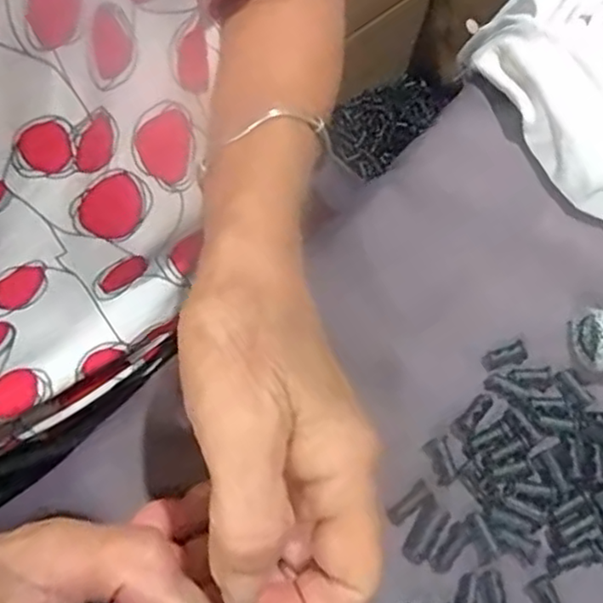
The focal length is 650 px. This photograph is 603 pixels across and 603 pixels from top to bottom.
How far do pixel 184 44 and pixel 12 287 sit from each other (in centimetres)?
11.5

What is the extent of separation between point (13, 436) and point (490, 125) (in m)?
0.267

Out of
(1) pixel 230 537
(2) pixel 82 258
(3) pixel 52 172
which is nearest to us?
(1) pixel 230 537

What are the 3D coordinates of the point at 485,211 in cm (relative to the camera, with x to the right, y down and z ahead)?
(8.7, -4.3, 29.6)

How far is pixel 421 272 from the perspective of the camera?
11.27 inches

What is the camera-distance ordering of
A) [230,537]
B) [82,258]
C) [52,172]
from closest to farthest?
[230,537] < [52,172] < [82,258]

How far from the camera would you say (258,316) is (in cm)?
20.2

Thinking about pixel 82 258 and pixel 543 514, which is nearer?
pixel 543 514

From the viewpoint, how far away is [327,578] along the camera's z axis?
21.1cm

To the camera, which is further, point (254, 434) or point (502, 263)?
point (502, 263)

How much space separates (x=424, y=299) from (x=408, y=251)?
0.077ft

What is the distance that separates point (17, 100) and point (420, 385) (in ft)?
0.583

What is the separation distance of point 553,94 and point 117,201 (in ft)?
0.664

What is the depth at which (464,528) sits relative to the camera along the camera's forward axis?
243 mm

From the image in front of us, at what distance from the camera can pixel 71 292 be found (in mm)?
282

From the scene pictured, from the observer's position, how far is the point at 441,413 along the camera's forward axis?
0.855ft

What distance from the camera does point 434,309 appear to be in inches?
11.04

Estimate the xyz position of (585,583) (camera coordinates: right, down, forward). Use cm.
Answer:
(10.3, 10.0, 23.9)

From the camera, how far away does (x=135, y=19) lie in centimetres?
22.0

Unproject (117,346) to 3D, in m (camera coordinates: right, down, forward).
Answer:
(-0.080, 0.018, 0.305)

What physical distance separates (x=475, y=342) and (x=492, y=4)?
64.0cm

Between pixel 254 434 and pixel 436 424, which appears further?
pixel 436 424

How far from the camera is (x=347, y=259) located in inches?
11.29
